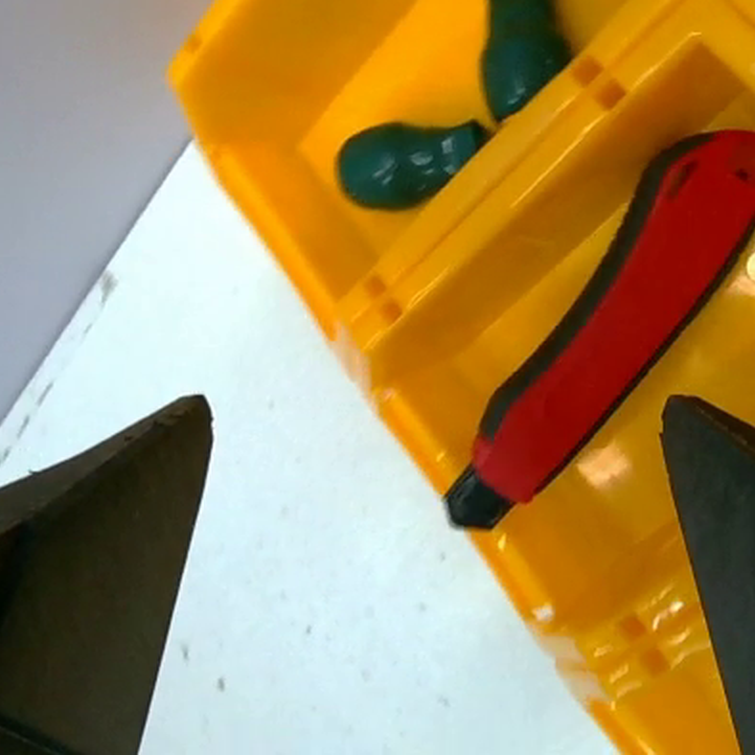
If the photo were flipped horizontally, which side would the red-and-black cutter located at column 704, row 194 be on, left or right?
Answer:
left
If something struck the red-and-black cutter located at column 704, row 194 on its right as seen in the photo, would the red-and-black cutter located at column 704, row 194 move toward the middle or the edge of the frame?
Answer:
the middle
